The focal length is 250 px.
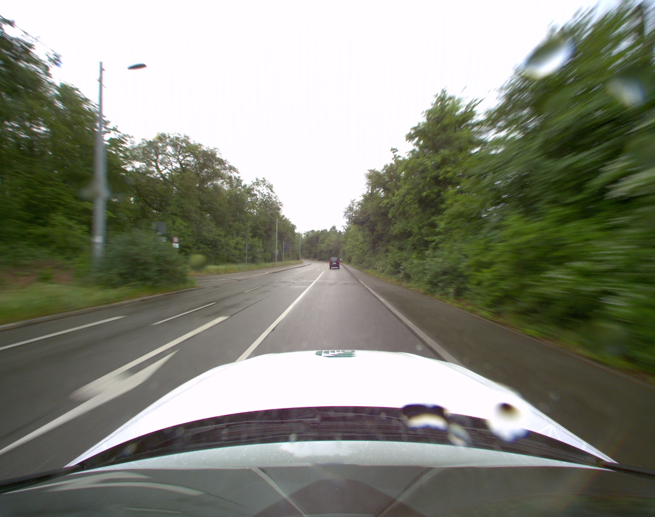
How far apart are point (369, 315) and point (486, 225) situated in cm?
442

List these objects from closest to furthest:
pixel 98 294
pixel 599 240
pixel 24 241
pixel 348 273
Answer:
1. pixel 599 240
2. pixel 98 294
3. pixel 24 241
4. pixel 348 273

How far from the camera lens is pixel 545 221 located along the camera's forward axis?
4609 millimetres

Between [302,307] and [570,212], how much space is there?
7009mm

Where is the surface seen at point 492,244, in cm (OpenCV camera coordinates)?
(376, -29, 573)

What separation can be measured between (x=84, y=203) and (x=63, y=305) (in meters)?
15.8

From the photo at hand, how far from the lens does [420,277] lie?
1154 cm

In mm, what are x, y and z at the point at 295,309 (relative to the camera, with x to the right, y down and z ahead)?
(-1128, 1605, 7585)

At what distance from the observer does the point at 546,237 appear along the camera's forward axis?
4.76 meters

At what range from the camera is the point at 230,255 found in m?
29.1

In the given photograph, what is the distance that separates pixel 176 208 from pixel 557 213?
98.4ft

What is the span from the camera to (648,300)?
10.0ft

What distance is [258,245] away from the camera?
3885 cm

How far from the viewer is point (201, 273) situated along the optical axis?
2102cm

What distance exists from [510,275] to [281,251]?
174 ft

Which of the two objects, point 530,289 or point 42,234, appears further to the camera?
point 42,234

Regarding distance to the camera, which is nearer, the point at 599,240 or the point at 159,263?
the point at 599,240

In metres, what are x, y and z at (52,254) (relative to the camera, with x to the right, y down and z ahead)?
(-16.21, -0.17, 14.21)

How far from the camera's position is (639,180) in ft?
10.0

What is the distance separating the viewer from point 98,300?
26.3ft

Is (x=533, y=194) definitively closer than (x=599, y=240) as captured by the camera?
No

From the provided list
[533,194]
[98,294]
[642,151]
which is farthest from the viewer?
[98,294]

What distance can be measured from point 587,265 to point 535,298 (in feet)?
3.61
